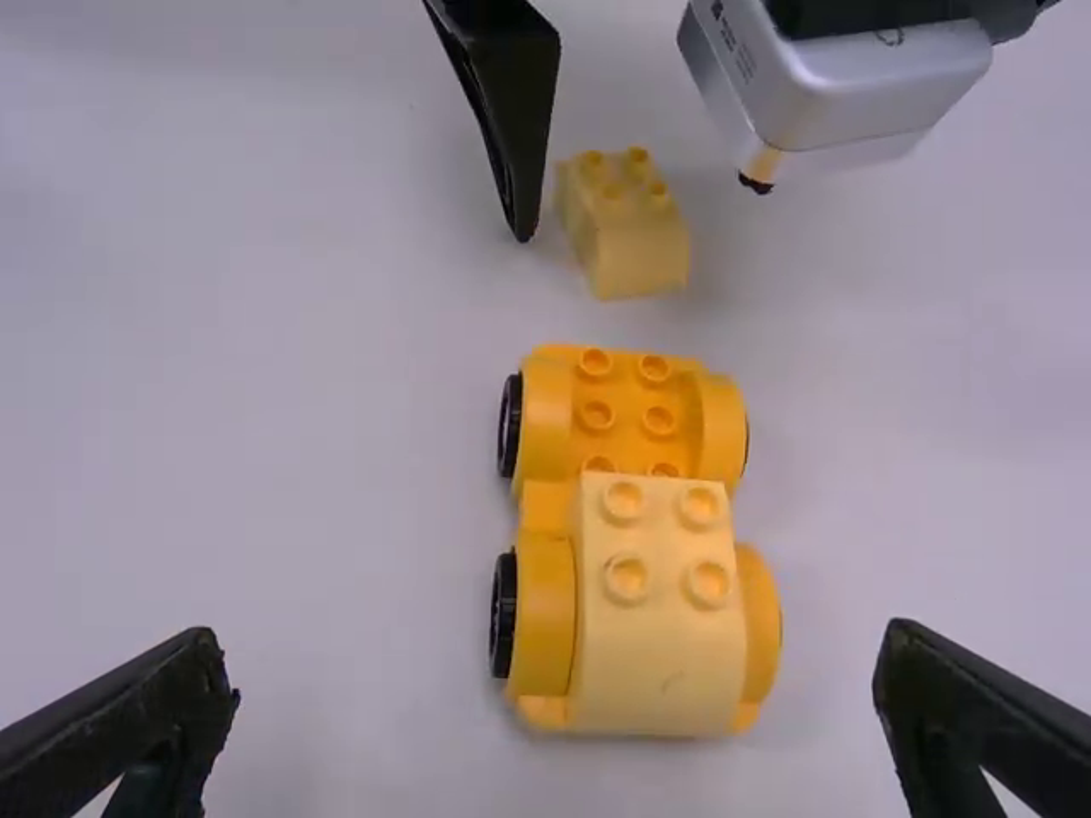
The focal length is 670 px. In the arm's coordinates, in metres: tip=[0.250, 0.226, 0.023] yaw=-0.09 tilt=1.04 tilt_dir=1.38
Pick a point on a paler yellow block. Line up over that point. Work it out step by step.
Paler yellow block: pixel (657, 655)
Spot straight below the gripper: (513, 718)
Offset right in the image ≈ 0.024 m
Offset up in the image ≈ 0.008 m
Image right, in the arm's axes = (cos(yaw), sin(yaw)) = (cos(-0.09), sin(-0.09)) = (0.996, -0.090)
Image up, in the arm's axes = (-sin(yaw), cos(yaw)) = (0.090, 0.996)
Move = offset right × image right + offset up × image up = 0.024 × (0.996, -0.090) + 0.008 × (0.090, 0.996) = (0.025, 0.006) m
Target = tip + move = (0.250, 0.226) + (0.025, 0.006) = (0.275, 0.232) m
Distance to move = √(0.025² + 0.006²) = 0.026 m
Lined up to begin with (within 0.02 m)? 0.026 ≥ 0.02, so no
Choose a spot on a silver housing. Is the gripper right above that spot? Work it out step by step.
Silver housing: pixel (836, 87)
Spot straight below the gripper: (513, 718)
Offset right in the image ≈ 0.042 m
Offset up in the image ≈ 0.084 m
Image right, in the arm's axes = (cos(yaw), sin(yaw)) = (cos(-0.09), sin(-0.09)) = (0.996, -0.090)
Image up, in the arm's axes = (-sin(yaw), cos(yaw)) = (0.090, 0.996)
Move = offset right × image right + offset up × image up = 0.042 × (0.996, -0.090) + 0.084 × (0.090, 0.996) = (0.049, 0.080) m
Target = tip + move = (0.250, 0.226) + (0.049, 0.080) = (0.299, 0.306) m
Distance to move = √(0.049² + 0.080²) = 0.094 m
Lined up (within 0.02 m)? 0.094 ≥ 0.02, so no
